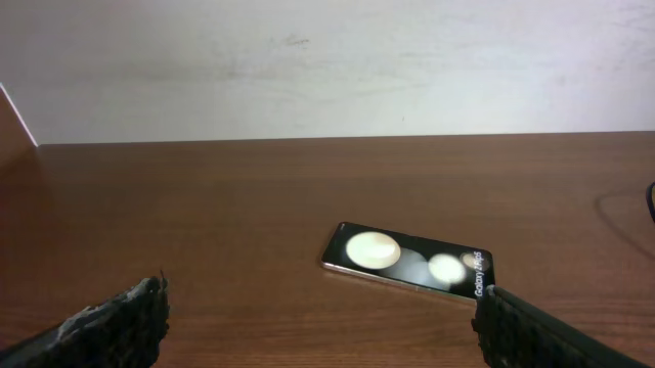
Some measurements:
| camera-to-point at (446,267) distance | 327 millimetres. |
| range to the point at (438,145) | 584 millimetres. |
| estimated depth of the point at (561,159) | 528 millimetres. |
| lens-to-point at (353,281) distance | 324 millimetres. |
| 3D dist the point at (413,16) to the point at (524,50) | 195 millimetres. |
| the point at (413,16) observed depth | 522 millimetres. |
